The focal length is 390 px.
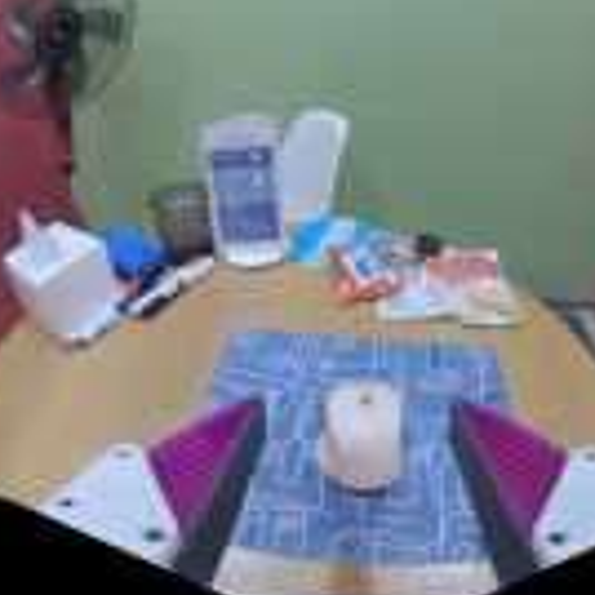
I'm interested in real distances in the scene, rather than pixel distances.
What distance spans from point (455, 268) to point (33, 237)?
57.2 centimetres

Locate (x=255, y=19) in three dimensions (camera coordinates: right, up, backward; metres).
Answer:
(-0.166, 0.849, -0.980)

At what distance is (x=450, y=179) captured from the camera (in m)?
1.231

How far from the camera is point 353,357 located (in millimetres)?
411

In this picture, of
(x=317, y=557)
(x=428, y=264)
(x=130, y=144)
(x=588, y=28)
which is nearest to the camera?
(x=317, y=557)

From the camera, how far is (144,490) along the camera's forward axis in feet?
0.290

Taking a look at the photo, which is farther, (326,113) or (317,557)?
(326,113)

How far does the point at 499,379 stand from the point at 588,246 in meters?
1.399

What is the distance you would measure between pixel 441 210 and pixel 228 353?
113.0 cm

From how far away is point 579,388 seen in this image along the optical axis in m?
0.340

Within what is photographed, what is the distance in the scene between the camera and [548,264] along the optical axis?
1382 mm

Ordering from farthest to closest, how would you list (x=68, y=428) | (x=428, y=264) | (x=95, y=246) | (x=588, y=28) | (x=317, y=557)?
(x=588, y=28) → (x=428, y=264) → (x=95, y=246) → (x=68, y=428) → (x=317, y=557)

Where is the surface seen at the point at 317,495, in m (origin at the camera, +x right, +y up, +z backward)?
(0.011, -0.163, -0.291)

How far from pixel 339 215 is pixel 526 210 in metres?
0.714

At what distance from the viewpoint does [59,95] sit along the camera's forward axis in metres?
0.794

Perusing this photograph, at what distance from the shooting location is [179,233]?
21.46 inches

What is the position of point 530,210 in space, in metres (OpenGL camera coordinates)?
(0.871, 0.317, -1.250)

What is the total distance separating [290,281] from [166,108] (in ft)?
3.364

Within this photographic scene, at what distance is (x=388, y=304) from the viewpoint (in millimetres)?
474

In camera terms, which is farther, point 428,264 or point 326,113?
point 326,113

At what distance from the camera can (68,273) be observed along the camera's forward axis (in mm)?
415

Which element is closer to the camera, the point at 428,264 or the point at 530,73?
the point at 428,264

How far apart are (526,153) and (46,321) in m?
1.420
